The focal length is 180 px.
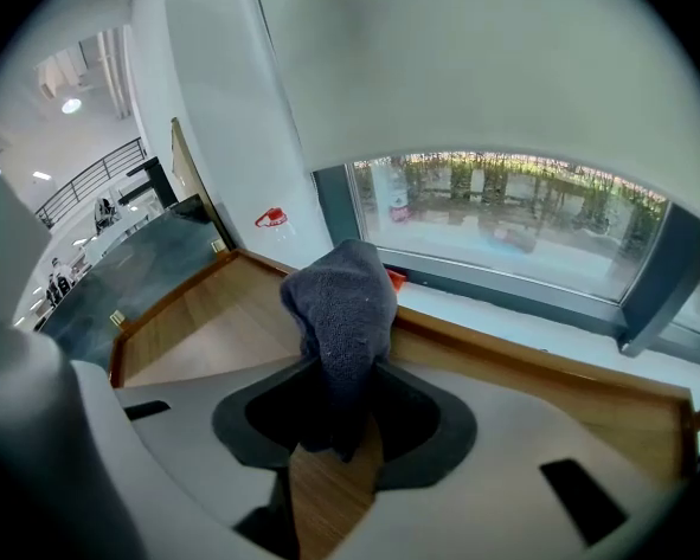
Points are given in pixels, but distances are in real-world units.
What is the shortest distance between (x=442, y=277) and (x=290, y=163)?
0.495 m

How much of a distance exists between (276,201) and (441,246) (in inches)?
19.62

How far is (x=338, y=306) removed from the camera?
3.94 inches

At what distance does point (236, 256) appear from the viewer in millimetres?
303

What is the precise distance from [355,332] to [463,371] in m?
0.079

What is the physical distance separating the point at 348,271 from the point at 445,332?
0.257 feet

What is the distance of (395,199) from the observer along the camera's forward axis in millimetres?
536

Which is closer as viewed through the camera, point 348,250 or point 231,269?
point 348,250

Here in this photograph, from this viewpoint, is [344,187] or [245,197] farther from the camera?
[344,187]

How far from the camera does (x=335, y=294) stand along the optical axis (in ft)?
0.337

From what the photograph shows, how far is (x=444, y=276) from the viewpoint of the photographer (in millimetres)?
449

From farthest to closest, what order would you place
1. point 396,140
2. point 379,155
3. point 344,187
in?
point 344,187, point 379,155, point 396,140

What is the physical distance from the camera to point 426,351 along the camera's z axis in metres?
0.117

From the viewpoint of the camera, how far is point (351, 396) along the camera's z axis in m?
0.089

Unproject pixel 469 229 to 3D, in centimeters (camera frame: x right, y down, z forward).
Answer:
(35.3, -14.7, 45.4)

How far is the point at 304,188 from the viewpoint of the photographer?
17.09 inches

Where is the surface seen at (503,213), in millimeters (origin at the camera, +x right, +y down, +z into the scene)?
(409, -171, 366)

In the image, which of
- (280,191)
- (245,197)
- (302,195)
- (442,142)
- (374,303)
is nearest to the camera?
(374,303)

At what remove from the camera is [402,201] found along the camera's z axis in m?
0.527

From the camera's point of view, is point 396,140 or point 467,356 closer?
point 467,356

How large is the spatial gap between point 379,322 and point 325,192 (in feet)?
1.485

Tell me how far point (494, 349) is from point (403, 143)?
0.295 m

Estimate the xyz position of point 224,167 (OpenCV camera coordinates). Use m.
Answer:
(-0.252, -0.222, 0.273)
